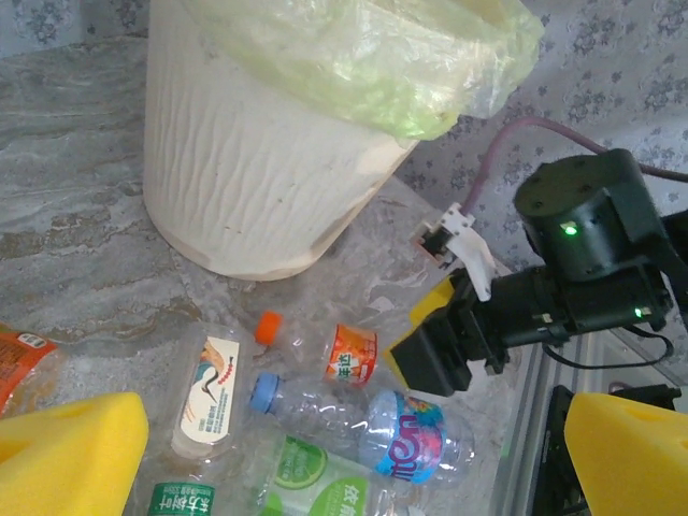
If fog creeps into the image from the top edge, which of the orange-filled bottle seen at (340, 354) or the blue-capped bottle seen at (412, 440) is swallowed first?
The orange-filled bottle.
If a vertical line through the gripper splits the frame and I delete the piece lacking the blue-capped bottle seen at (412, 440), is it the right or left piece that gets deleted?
Left.
